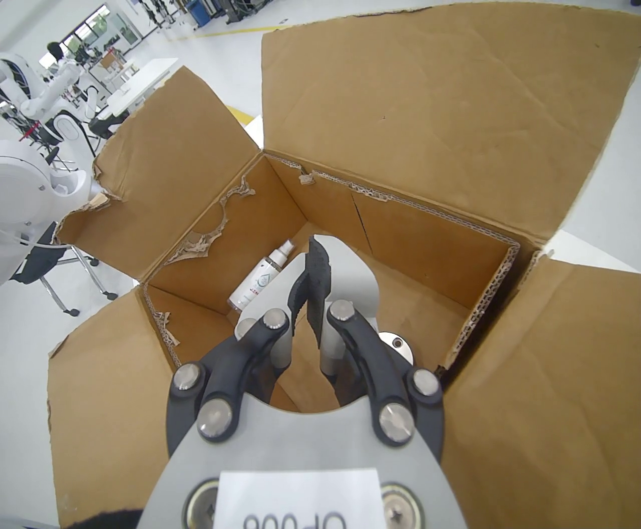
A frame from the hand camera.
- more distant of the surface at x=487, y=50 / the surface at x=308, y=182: the surface at x=308, y=182
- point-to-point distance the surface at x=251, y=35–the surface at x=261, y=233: 4.111 metres
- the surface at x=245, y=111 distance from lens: 2.105 metres
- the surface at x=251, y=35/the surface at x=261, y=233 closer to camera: the surface at x=261, y=233
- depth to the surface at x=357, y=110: 0.186 metres
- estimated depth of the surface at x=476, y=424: 0.107 metres
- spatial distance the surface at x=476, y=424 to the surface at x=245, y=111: 2.515 metres
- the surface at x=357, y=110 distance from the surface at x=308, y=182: 0.098 metres
